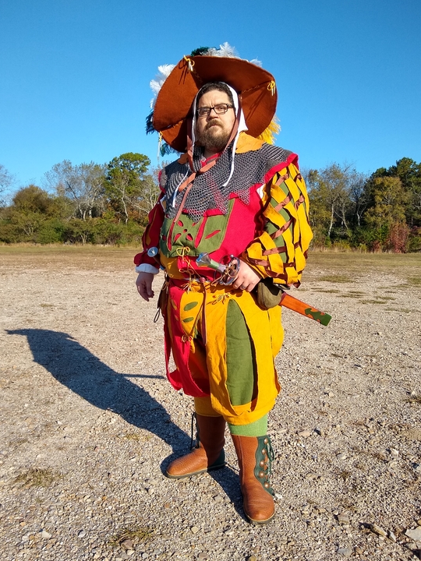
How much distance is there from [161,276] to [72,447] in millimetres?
11841

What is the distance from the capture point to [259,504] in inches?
83.4

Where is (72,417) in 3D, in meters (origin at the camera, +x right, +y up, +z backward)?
(-1.05, -1.03, -3.28)

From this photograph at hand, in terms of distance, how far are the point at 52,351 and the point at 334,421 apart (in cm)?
324

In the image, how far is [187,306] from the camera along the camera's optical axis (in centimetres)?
212

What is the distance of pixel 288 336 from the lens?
5753 millimetres

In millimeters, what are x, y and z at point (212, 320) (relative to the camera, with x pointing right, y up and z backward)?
(10, -190, -2059)

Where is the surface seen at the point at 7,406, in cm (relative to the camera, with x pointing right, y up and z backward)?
(-161, -100, -346)

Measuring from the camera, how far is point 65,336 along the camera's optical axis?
559 cm

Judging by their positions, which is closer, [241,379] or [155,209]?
[241,379]

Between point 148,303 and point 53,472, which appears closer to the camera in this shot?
point 53,472

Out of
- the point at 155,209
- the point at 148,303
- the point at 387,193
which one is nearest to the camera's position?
the point at 155,209

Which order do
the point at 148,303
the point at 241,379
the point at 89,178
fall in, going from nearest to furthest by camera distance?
the point at 241,379
the point at 148,303
the point at 89,178

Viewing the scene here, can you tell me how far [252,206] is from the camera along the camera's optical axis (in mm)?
2084

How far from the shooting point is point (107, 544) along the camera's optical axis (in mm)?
1949

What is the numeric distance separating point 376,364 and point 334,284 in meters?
6.98

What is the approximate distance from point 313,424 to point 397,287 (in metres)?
8.31

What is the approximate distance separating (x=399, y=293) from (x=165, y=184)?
847 cm

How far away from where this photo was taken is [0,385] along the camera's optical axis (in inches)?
154

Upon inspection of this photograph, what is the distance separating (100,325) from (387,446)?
4.45m

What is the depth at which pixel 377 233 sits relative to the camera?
32507mm

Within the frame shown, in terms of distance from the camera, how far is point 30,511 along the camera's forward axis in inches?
86.0

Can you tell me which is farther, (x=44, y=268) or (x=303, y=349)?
(x=44, y=268)
